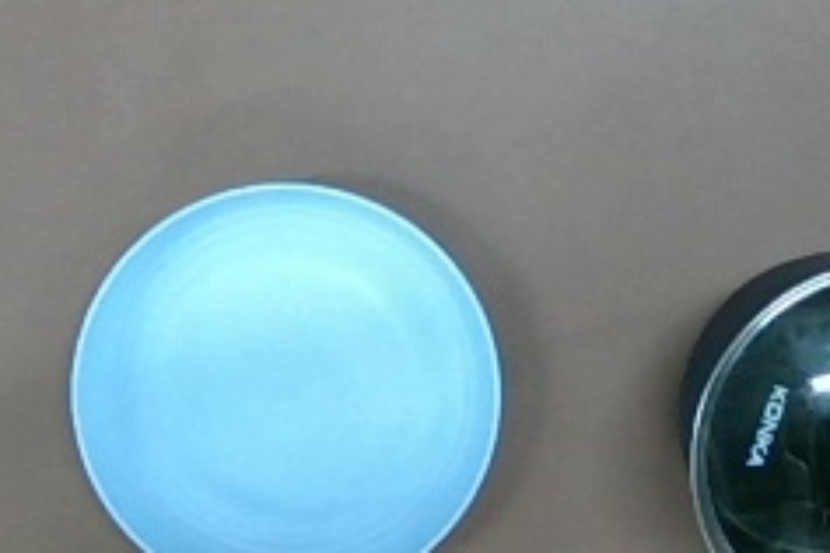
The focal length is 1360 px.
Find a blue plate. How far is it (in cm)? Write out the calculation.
Location: (288, 379)
Edge pixels: (136, 245), (436, 544)
Span in pixels = √((436 − 136)² + (544 − 245)²) = 424 px
Actual span ≈ 19.8 cm
Distance = focal length × actual span ÷ span in pixels = 1360 × 19.8 ÷ 424 = 63.5 cm
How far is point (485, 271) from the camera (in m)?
0.651
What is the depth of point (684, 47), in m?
0.636
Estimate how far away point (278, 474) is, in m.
0.657
